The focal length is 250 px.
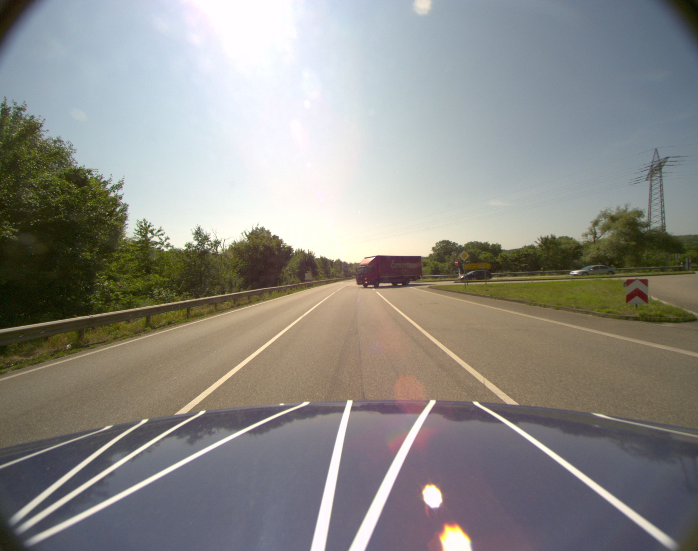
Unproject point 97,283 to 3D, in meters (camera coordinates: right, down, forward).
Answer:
(-9.29, 0.21, 8.99)

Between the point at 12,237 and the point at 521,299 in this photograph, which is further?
the point at 521,299

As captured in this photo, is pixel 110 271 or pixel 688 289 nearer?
pixel 110 271

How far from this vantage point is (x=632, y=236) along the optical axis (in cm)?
4228

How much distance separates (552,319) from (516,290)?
9585 millimetres

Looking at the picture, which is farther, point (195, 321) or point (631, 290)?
point (195, 321)

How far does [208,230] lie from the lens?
82.3 ft

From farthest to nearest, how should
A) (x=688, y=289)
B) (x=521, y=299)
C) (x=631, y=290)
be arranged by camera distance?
(x=688, y=289) > (x=521, y=299) > (x=631, y=290)

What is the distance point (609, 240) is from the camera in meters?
41.5

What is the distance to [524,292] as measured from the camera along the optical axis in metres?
14.6

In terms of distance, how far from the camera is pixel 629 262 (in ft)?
149

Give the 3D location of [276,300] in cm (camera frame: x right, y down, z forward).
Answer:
(-520, 158, 1726)

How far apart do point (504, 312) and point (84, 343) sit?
43.3 ft

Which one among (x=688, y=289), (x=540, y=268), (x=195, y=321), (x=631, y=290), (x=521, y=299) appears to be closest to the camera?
(x=631, y=290)

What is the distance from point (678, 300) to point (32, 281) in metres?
24.2

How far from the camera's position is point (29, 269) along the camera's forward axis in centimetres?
781

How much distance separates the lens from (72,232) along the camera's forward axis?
25.5 ft

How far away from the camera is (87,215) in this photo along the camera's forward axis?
8.46 m

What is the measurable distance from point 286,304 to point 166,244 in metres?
13.2

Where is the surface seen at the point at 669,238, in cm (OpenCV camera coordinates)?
(5029, -629, 3860)

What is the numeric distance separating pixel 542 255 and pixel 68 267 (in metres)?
63.6

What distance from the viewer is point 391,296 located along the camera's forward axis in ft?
57.2

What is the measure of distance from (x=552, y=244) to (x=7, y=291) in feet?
210
